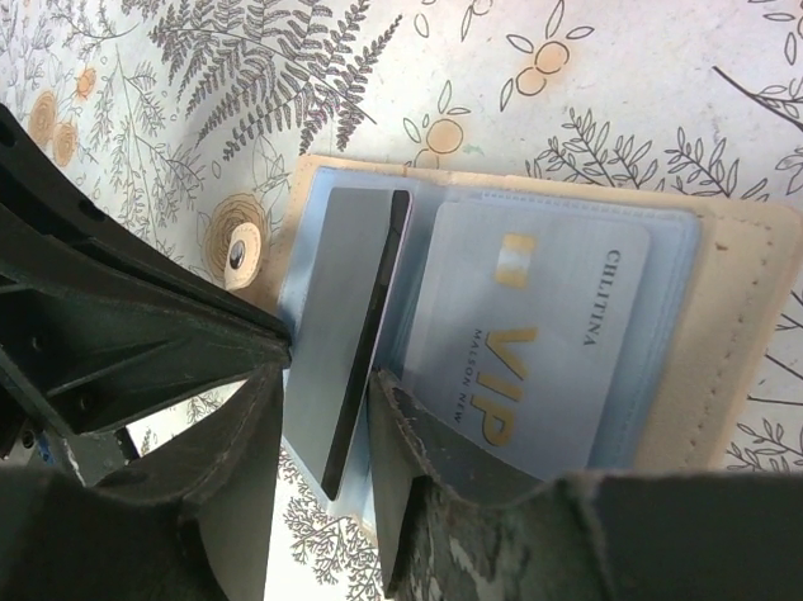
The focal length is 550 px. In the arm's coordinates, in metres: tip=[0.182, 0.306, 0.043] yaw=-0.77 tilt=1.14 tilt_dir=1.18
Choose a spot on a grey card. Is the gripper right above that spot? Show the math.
Grey card: at (348, 292)
Where the gripper would land: (349, 377)
Error right in the picture ≈ 0.000 m
Error up in the picture ≈ 0.025 m
Picture right, in the arm's axes = (cos(yaw), sin(yaw)) = (cos(-0.77), sin(-0.77)) = (0.718, -0.696)
Picture up, in the arm's axes = (-sin(yaw), cos(yaw)) = (0.696, 0.718)
Move = error right × picture right + error up × picture up = 0.000 × (0.718, -0.696) + 0.025 × (0.696, 0.718) = (0.017, 0.018) m
New position = tip + move = (0.182, 0.306) + (0.017, 0.018) = (0.199, 0.324) m
Length of the move = √(0.017² + 0.018²) = 0.025 m
Lined up (within 0.02 m)? 0.025 ≥ 0.02, so no
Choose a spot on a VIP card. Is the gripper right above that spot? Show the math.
VIP card: at (532, 330)
Where the gripper would land: (349, 377)
Error right in the picture ≈ 0.055 m
Error up in the picture ≈ 0.009 m
Picture right, in the arm's axes = (cos(yaw), sin(yaw)) = (cos(-0.77), sin(-0.77)) = (0.718, -0.696)
Picture up, in the arm's axes = (-sin(yaw), cos(yaw)) = (0.696, 0.718)
Move = error right × picture right + error up × picture up = 0.055 × (0.718, -0.696) + 0.009 × (0.696, 0.718) = (0.046, -0.032) m
New position = tip + move = (0.182, 0.306) + (0.046, -0.032) = (0.228, 0.274) m
Length of the move = √(0.046² + (-0.032)²) = 0.056 m
Lined up (within 0.02 m)? 0.056 ≥ 0.02, so no
